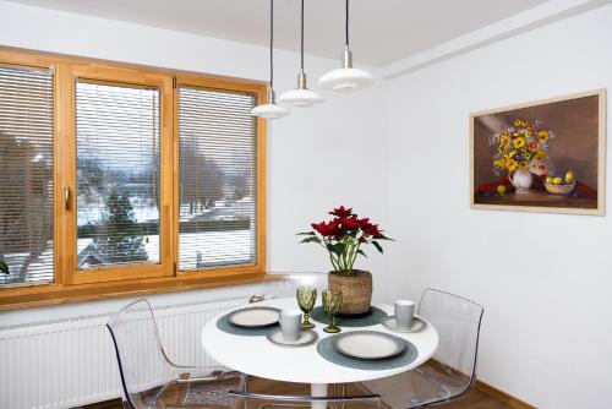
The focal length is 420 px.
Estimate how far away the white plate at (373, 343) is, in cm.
169.1
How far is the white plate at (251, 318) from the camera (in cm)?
204.7
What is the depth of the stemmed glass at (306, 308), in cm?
188.3
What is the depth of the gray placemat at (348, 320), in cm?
203.1
